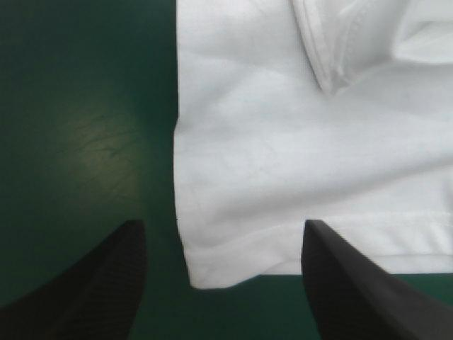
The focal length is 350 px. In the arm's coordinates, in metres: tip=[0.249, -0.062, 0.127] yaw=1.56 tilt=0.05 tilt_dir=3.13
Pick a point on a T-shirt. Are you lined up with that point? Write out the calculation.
T-shirt: pixel (283, 177)
Where the gripper would land: (226, 190)
Offset right in the image ~ 0.027 m
Offset up in the image ~ 0.007 m
Image right, in the arm's axes = (cos(yaw), sin(yaw)) = (cos(1.56), sin(1.56)) = (0.011, 1.000)
Image up, in the arm's axes = (-sin(yaw), cos(yaw)) = (-1.000, 0.011)
Move = offset right * image right + offset up * image up = 0.027 * (0.011, 1.000) + 0.007 * (-1.000, 0.011) = (-0.007, 0.027) m
New position = tip + move = (0.249, -0.062) + (-0.007, 0.027) = (0.242, -0.035) m
Length of the move = sqrt((-0.007)**2 + 0.027**2) = 0.028 m
Lined up (within 0.02 m)? 0.028 >= 0.02, so no
